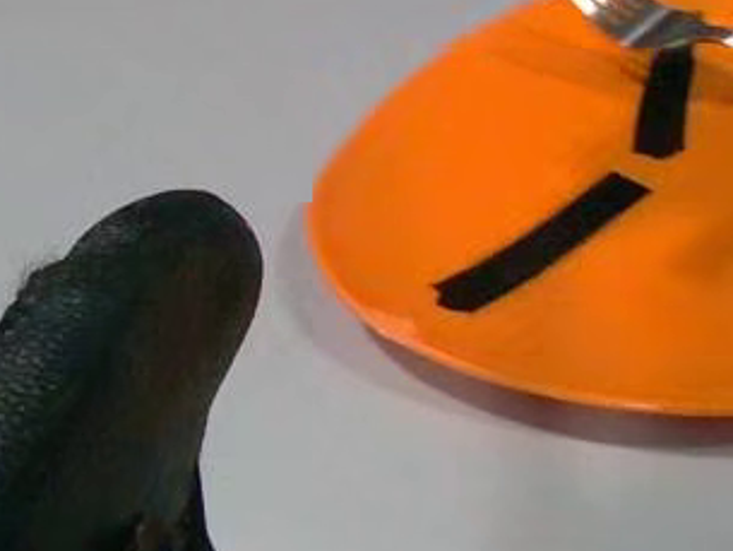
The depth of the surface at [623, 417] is 23.3 centimetres.
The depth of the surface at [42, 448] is 6.6 centimetres.
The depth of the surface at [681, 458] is 22.0 centimetres.
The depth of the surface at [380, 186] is 30.0 centimetres.
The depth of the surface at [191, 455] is 9.2 centimetres.
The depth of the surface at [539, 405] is 24.1 centimetres.
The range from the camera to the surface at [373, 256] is 27.9 centimetres.
